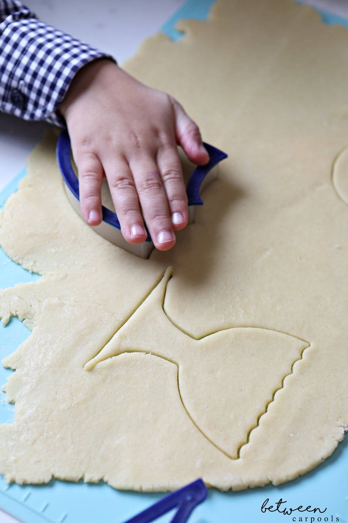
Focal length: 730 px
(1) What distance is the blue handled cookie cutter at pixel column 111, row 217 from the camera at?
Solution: approx. 40.5 centimetres
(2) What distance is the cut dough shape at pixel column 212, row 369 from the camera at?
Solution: approx. 37.8 centimetres
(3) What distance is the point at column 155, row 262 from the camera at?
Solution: approx. 41.2 centimetres
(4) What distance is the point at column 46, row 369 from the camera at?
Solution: approx. 37.6 centimetres
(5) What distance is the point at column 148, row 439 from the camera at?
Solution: approx. 36.1 centimetres
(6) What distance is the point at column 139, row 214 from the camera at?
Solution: approx. 40.0 centimetres
